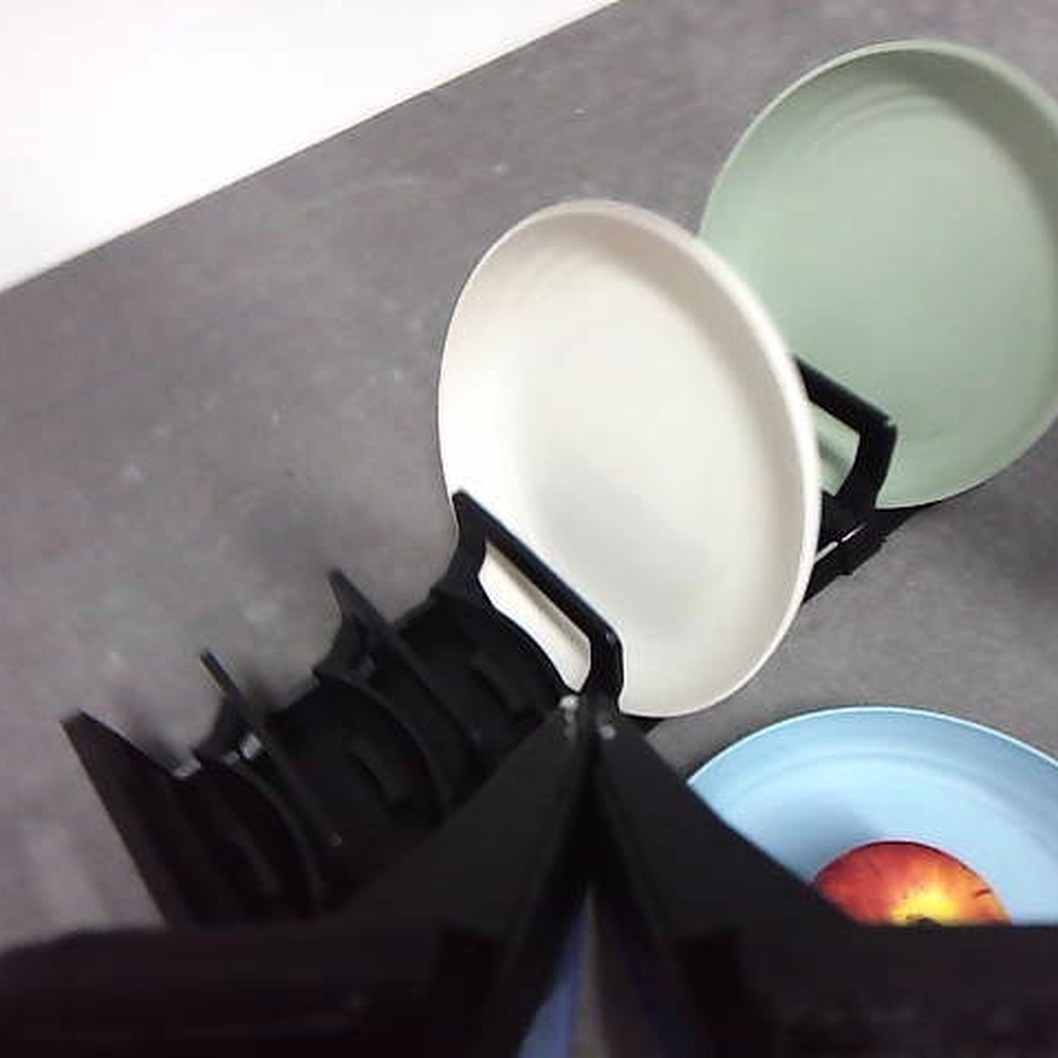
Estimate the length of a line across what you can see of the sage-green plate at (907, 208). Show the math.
Real span ≈ 19.2 cm
Opposite edges: (814, 70), (1049, 422)
Apparent span = sqrt((1049 - 814)^2 + (422 - 70)^2) = 423 px
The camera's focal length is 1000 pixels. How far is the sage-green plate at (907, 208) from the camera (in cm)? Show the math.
Depth = focal length * real span / apparent span = 1000 * 19.2 / 423 = 45.4 cm
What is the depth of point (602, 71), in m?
0.789
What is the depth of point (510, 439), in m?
0.455
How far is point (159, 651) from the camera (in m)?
0.478
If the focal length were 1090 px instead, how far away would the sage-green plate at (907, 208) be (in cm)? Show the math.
Depth = focal length * real span / apparent span = 1090 * 19.2 / 423 = 49.5 cm
